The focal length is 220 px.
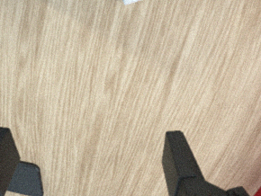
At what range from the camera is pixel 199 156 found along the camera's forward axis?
293mm

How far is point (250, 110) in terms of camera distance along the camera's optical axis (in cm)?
26.6

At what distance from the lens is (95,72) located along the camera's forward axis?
226 millimetres

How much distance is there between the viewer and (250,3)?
201 millimetres

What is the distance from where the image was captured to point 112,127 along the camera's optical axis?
25.9 cm

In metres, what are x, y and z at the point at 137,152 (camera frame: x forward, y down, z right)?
(0.279, 0.069, 0.008)

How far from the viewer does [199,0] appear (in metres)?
0.198

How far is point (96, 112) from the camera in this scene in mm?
248

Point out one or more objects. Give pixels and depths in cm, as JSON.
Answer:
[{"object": "phone", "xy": [21, 177], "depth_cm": 28.4}]

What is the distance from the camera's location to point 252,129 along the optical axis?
0.282 metres
